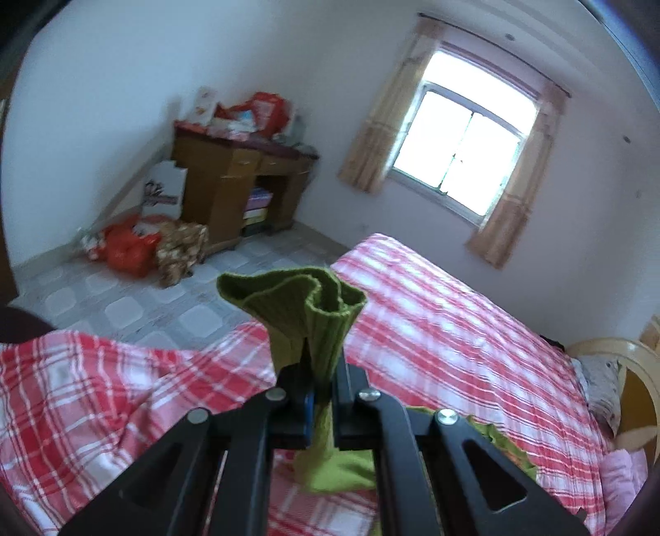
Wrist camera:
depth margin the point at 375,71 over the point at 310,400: 61.2 in
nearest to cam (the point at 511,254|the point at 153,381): the point at 153,381
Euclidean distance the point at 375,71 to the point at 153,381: 99.5 in
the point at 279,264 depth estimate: 71.7 in
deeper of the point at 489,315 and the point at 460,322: the point at 489,315
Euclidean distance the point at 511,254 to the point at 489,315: 42.3 in
